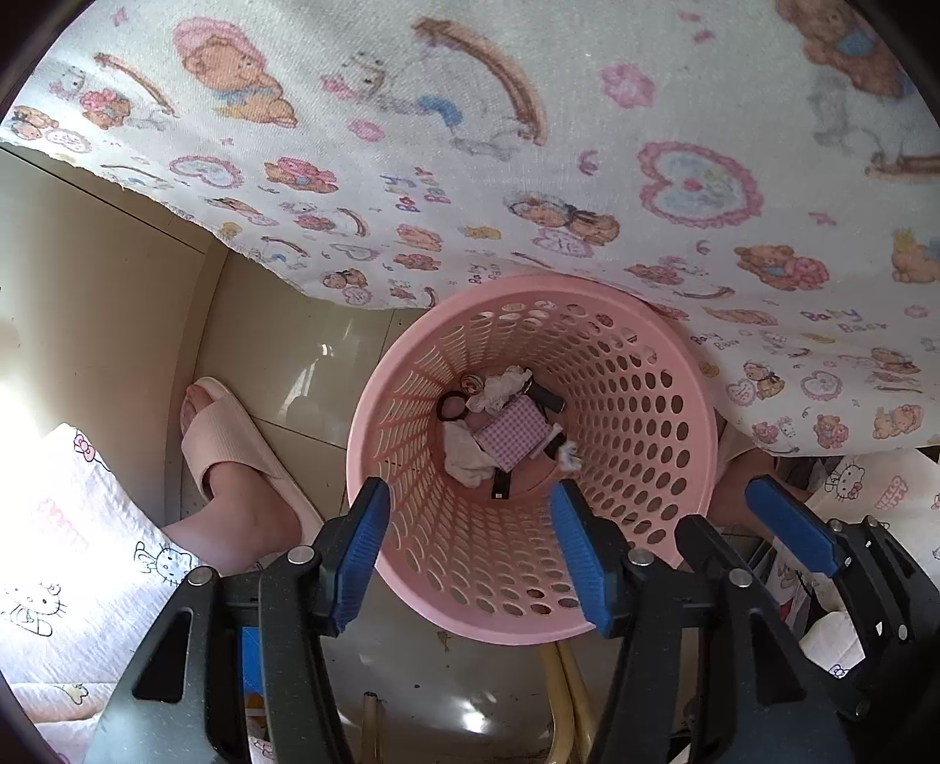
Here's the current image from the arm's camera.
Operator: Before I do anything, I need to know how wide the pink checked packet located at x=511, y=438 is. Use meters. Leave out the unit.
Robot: 0.072
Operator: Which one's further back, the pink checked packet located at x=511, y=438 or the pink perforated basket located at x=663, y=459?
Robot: pink checked packet
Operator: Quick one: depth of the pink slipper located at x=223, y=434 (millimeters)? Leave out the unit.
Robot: 339
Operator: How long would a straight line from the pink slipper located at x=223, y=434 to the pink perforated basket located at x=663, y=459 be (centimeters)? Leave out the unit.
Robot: 44.2
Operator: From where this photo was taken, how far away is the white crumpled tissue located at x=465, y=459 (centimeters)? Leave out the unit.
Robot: 40.5
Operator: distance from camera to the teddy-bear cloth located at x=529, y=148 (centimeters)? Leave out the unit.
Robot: 7.0
